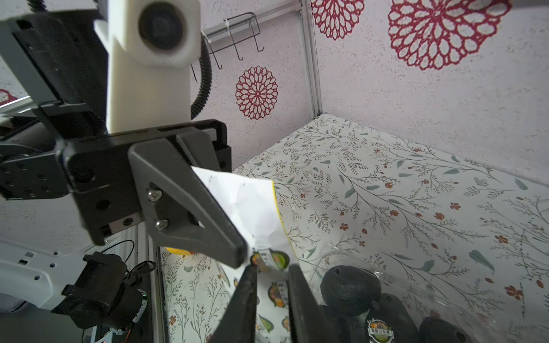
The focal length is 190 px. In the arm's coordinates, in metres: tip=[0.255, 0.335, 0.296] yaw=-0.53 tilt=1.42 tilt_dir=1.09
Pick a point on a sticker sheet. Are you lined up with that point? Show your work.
Sticker sheet: pixel (252, 205)
Where the gripper would land if it went straight down: (273, 277)
Gap right in the image ≈ 0.003 m
Gap up in the image ≈ 0.006 m
Image right, in the arm's axes = (cos(yaw), sin(yaw)) = (cos(-0.53), sin(-0.53)) = (0.863, -0.506)
Image up, in the arm's axes = (-sin(yaw), cos(yaw)) = (0.506, 0.863)
Move = gap right · image right + gap up · image up = 0.003 · (0.863, -0.506) + 0.006 · (0.506, 0.863) = (0.006, 0.004) m
Target = tip + move = (0.255, 0.335) + (0.006, 0.004) = (0.261, 0.339) m
Length of the move = √(0.006² + 0.004²) = 0.007 m
Lined up (within 0.02 m)? 0.007 < 0.02, so yes
